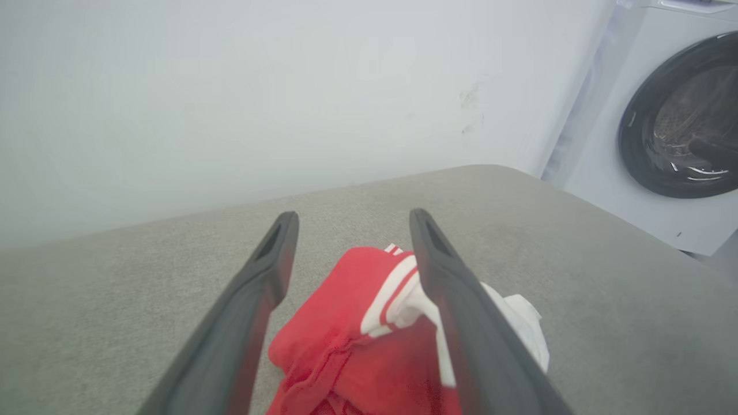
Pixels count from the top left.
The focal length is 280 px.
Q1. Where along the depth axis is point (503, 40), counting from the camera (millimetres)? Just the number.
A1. 707

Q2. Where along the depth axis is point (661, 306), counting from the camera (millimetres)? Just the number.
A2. 290

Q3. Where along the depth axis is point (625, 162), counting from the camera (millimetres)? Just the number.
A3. 1054

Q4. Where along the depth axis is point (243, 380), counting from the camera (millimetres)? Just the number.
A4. 61

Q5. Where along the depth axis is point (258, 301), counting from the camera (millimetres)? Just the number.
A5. 71

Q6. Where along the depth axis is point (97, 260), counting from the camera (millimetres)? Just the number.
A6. 276

